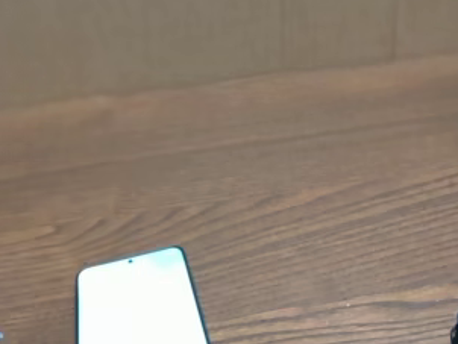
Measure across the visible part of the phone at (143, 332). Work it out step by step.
Physical size ≈ 7.5 cm
Edge pixels: (77, 334), (205, 331)
Size in pixels = √((205 − 77)² + (334 − 331)²) = 128 px
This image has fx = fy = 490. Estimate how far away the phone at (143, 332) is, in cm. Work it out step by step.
Depth = focal length × physical size ÷ size in pixels = 490 × 7.5 ÷ 128 = 28.7 cm
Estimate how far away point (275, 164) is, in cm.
45.1
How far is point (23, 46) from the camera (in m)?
0.576
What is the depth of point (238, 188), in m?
0.422
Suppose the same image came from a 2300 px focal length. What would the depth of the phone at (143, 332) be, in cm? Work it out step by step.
Depth = focal length × physical size ÷ size in pixels = 2300 × 7.5 ÷ 128 = 134.8 cm
